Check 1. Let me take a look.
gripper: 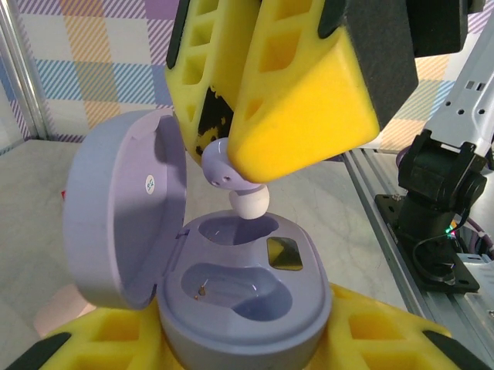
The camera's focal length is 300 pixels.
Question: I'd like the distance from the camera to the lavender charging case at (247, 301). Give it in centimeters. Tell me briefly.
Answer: I'd estimate 6.9 cm.

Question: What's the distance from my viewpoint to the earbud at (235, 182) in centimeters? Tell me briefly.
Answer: The camera is 8.0 cm from the earbud at (235, 182).

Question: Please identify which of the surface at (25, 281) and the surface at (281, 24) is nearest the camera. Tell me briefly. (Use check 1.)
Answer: Closer: the surface at (281, 24)

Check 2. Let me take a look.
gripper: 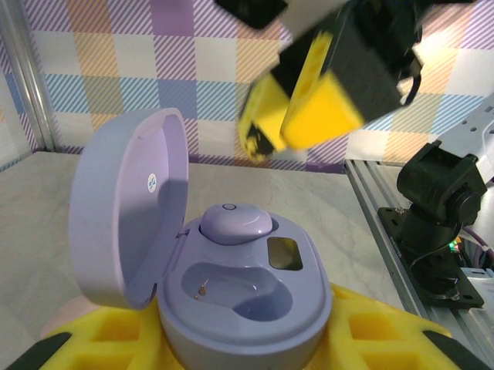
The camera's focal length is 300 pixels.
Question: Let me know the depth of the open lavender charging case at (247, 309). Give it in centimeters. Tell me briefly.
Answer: I'd say 6.7 cm.

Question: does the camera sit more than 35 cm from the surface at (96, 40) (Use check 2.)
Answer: Yes.

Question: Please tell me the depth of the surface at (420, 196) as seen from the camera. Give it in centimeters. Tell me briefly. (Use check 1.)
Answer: 39.3 cm, roughly.

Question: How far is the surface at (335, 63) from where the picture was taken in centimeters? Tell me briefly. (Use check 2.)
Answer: 14.6 cm.

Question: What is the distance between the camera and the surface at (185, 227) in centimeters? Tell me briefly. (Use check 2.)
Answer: Around 9.1 cm.

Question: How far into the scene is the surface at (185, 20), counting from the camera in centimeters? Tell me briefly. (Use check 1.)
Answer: About 9.9 cm from the camera.

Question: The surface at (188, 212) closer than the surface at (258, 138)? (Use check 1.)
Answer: No.

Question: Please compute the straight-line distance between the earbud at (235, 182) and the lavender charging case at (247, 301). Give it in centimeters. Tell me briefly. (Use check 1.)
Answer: Somewhere around 3.0 cm.

